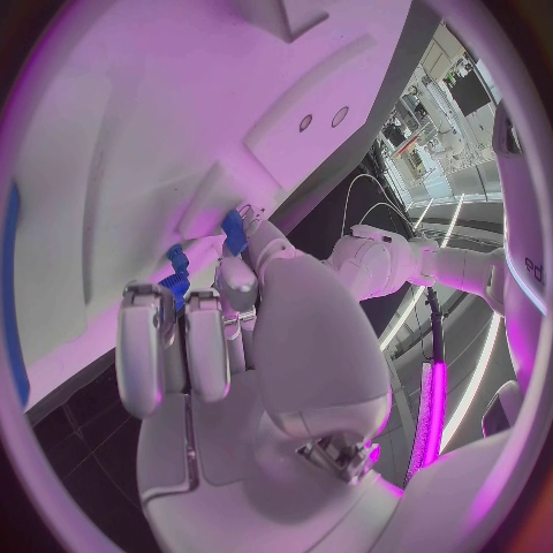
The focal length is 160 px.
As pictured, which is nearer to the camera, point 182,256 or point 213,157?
point 213,157

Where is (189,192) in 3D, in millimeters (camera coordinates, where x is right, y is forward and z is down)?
(-53, 88, -43)

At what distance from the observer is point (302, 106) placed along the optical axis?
0.266 ft

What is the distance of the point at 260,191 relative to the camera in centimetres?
15.0

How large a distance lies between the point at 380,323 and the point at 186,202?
155.0cm

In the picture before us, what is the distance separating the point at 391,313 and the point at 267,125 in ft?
5.21

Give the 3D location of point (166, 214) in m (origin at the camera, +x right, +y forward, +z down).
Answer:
(-0.068, 0.084, -0.032)

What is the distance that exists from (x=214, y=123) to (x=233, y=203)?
65 millimetres

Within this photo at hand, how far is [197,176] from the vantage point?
82mm

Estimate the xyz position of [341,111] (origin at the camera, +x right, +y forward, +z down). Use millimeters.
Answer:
(66, 108, -126)

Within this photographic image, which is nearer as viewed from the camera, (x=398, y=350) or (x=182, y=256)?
(x=182, y=256)

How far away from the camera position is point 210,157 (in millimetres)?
78

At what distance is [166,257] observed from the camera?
0.385 ft

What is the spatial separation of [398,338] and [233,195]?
3.77m

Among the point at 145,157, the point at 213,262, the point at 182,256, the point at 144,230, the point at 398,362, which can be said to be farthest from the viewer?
the point at 398,362

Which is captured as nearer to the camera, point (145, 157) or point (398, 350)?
point (145, 157)

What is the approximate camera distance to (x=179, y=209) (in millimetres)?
91

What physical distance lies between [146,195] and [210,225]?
0.201 ft

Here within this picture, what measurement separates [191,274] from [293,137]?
0.564ft

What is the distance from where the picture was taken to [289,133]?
9.9 centimetres

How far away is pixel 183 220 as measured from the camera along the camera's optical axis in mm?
101

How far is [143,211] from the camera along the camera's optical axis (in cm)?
6.6

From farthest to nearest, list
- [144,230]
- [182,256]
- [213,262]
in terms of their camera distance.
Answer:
[213,262]
[182,256]
[144,230]
